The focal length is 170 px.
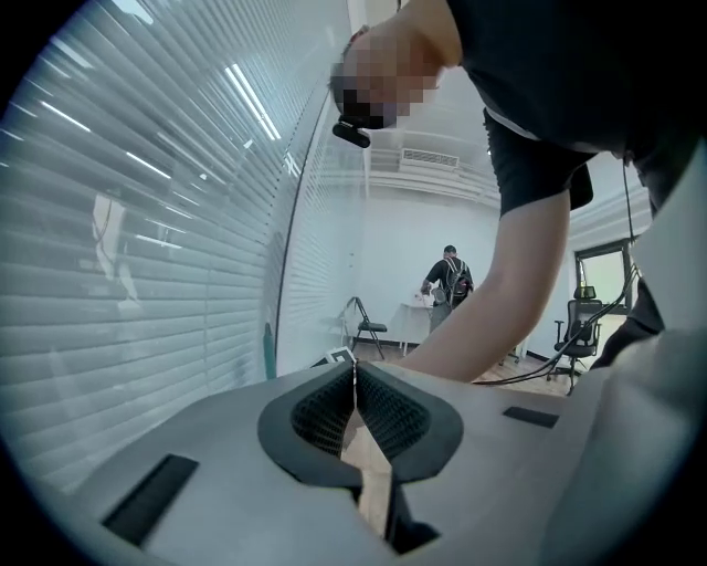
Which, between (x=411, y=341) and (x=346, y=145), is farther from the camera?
(x=411, y=341)

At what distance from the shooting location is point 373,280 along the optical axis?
2579mm

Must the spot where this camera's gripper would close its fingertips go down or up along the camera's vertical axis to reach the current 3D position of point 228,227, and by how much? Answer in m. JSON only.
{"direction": "up", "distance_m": 0.136}

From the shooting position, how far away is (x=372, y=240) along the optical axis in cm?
260.8

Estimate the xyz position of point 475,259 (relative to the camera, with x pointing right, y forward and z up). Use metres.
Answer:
(2.134, 2.508, 0.402)

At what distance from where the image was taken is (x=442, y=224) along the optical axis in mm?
2572

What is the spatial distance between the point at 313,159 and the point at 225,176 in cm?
31.7

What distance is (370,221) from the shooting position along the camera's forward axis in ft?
8.614

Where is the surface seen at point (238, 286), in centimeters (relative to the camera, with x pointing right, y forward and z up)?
(-19.3, 24.9, -0.8)

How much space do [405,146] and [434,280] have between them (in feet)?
7.169

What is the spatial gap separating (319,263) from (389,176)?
2436mm

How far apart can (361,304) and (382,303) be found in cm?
40.5

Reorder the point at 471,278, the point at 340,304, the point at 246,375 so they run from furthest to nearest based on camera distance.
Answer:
the point at 471,278, the point at 340,304, the point at 246,375

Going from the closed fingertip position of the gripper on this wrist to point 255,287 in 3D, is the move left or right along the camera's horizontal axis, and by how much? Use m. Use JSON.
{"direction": "left", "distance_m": 0.196}

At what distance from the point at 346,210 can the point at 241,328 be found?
3.206 ft

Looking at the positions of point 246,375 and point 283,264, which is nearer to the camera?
point 246,375

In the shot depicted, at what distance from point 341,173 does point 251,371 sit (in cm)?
93.4

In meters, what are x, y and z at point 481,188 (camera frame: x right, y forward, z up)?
(2.099, 2.119, 1.538)

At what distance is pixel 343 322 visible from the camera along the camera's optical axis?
1407 mm

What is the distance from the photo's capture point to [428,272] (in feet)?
8.367

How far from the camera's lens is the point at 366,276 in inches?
101.68

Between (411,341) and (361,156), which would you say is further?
(411,341)

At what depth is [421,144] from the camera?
2.053 meters

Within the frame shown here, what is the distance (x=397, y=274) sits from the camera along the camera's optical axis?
8.442 ft

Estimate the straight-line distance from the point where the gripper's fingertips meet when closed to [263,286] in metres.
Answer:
0.288

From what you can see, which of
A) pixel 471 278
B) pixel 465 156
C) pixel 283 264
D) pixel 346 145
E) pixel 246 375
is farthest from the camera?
pixel 465 156

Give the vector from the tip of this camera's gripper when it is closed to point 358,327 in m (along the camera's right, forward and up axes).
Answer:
(0.064, 1.982, -0.531)
